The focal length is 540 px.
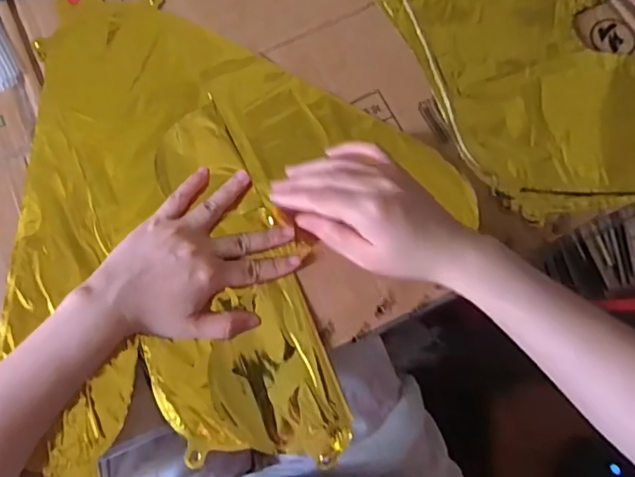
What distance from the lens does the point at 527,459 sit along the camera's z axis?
80.0 cm

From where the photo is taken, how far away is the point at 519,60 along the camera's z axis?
18.87 inches

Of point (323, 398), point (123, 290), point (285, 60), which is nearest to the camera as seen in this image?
point (123, 290)

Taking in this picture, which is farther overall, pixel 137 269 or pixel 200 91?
pixel 200 91

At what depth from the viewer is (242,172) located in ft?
1.42

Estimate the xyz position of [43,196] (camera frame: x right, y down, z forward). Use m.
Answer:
(-0.225, -0.034, 0.411)

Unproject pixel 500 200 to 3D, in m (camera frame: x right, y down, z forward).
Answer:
(0.139, -0.033, 0.466)

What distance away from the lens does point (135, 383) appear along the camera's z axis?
40.5 cm

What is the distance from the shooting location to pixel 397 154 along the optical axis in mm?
463

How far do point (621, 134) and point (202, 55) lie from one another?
1.144 feet

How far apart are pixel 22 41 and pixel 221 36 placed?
18.2cm

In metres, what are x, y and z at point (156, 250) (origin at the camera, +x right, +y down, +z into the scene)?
(-0.120, 0.009, 0.390)

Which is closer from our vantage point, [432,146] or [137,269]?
[137,269]

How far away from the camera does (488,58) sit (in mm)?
478

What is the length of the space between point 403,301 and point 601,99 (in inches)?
9.05

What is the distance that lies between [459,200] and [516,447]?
474 mm

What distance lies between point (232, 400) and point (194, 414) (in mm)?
31

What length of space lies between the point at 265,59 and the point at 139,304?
0.23m

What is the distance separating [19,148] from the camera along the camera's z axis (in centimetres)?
41.6

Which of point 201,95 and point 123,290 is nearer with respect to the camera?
point 123,290

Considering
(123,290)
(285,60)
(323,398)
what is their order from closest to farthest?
1. (123,290)
2. (323,398)
3. (285,60)

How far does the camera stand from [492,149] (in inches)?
18.60

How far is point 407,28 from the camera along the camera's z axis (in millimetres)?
482
